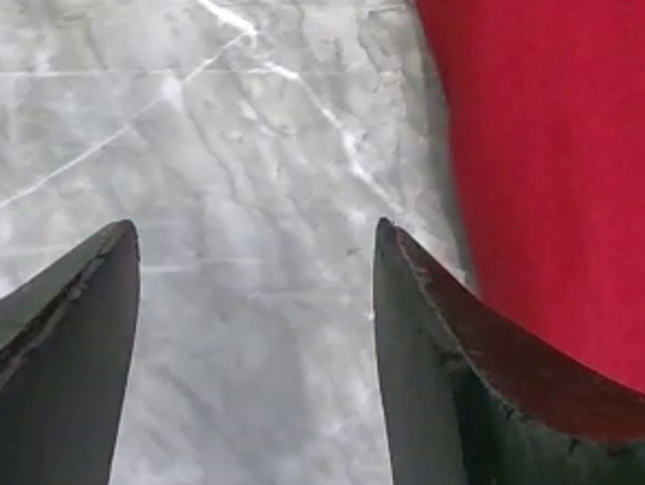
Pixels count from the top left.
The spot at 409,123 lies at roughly 0.206m from the camera.
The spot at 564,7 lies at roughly 0.201m from the camera.
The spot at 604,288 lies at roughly 0.242m from the camera.
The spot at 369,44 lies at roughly 0.194m from the camera.
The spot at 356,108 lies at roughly 0.200m from the camera.
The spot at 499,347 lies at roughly 0.095m from the camera.
